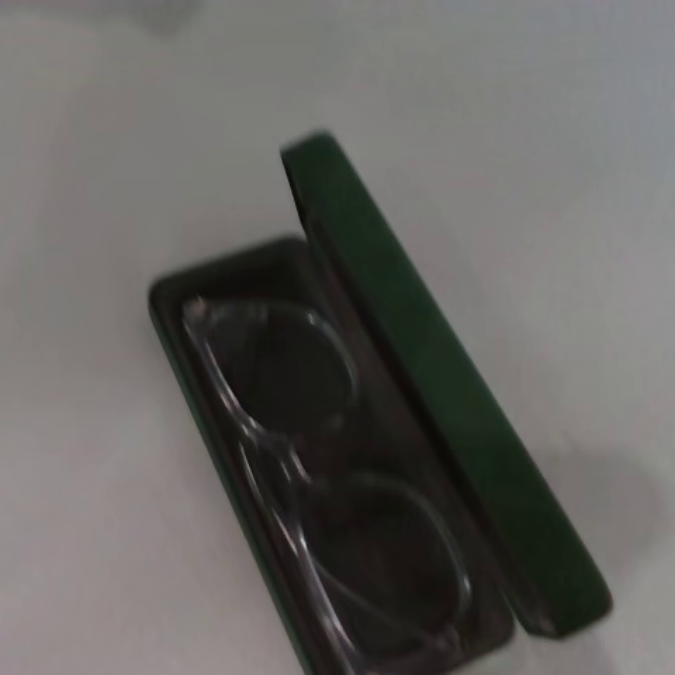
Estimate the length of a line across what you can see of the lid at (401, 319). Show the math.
True size ≈ 15.1 cm
Opposite edges: (300, 142), (578, 629)
Size in pixels = √((578 − 300)² + (629 − 142)²) = 561 px
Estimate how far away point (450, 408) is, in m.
0.221
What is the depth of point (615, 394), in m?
0.312
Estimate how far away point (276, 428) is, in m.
0.277
